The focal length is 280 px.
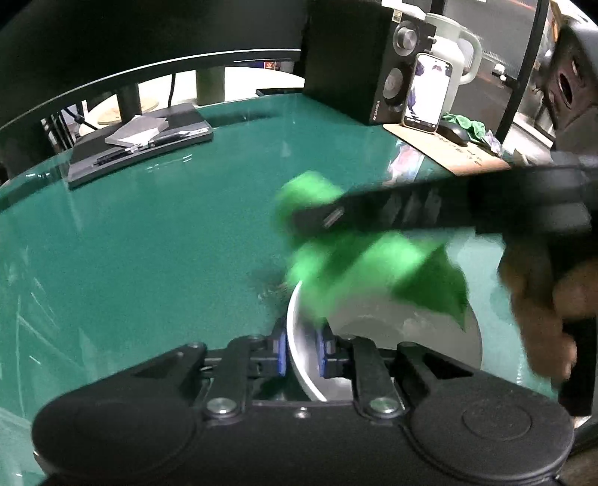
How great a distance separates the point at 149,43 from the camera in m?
0.231

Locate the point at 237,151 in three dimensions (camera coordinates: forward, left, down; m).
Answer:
(0.343, 0.087, -0.141)

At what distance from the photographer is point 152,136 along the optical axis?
321mm

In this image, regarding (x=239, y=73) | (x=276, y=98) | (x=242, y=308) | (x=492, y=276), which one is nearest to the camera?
(x=242, y=308)

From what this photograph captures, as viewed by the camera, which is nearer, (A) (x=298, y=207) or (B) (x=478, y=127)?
(A) (x=298, y=207)

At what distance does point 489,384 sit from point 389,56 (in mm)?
484

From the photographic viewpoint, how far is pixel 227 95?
2.080 ft

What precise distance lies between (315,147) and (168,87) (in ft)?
2.269

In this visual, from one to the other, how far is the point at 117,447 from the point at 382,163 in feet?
1.309

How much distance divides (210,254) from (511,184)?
21.4 cm

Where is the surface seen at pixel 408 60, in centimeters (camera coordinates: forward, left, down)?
(38.3, -18.9, -35.6)

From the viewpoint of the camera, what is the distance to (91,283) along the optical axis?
0.614 ft

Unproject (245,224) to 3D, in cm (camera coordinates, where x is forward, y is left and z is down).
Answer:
(25.1, 5.3, -3.1)

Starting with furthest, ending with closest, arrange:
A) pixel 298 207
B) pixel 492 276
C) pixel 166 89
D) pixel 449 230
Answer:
pixel 166 89
pixel 492 276
pixel 298 207
pixel 449 230

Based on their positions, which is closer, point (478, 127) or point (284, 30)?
point (284, 30)

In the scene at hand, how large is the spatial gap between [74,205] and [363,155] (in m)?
0.392

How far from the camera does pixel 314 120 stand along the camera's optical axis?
44.2 centimetres

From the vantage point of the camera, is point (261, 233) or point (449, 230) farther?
point (261, 233)

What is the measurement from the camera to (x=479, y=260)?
257 mm

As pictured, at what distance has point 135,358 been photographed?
0.510 feet

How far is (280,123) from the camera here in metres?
0.418

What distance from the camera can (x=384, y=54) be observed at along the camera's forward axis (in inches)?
13.79

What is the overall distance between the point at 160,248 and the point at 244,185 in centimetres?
11.7
